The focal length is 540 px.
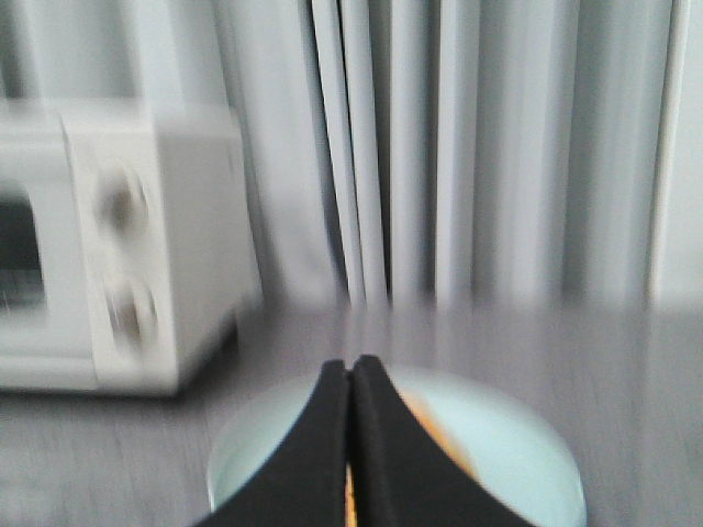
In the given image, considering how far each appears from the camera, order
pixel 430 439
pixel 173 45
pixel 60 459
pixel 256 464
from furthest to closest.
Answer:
pixel 173 45 → pixel 60 459 → pixel 256 464 → pixel 430 439

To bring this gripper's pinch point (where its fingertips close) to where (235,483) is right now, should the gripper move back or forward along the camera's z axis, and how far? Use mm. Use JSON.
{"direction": "forward", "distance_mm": 186}

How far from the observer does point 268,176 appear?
2.265 ft

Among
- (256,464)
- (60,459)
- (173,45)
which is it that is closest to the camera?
(256,464)

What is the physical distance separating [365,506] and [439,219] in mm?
630

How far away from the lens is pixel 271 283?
0.719 metres

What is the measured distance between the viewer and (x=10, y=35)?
0.680m

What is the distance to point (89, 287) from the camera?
39.3 cm

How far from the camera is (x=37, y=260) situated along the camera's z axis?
40.6cm

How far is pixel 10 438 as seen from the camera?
381mm

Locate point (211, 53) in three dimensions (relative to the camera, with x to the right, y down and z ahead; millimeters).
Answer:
(-179, -247, 671)

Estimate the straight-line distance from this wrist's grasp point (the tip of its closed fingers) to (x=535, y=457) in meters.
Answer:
0.247

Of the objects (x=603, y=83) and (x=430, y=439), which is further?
(x=603, y=83)

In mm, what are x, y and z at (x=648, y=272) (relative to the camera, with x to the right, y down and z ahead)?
(371, 26, 687)

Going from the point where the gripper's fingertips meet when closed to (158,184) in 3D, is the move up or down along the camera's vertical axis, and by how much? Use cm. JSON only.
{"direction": "up", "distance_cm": 7.9}

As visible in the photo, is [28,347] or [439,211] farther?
[439,211]

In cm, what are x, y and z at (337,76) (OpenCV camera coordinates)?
(-2.2, -21.5, 65.9)

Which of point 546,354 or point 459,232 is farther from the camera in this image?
point 459,232

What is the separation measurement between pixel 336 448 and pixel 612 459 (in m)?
0.332

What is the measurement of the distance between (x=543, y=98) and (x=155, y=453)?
56.3 centimetres

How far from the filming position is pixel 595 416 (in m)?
0.399

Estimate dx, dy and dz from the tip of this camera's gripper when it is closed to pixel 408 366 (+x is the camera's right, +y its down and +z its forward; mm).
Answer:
(48, 73, 379)

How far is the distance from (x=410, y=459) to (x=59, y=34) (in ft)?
2.482

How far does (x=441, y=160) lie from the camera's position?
67.8 cm

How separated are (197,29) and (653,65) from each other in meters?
0.546

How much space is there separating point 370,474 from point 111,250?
1.178ft

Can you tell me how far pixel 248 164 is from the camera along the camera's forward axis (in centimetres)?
68.9
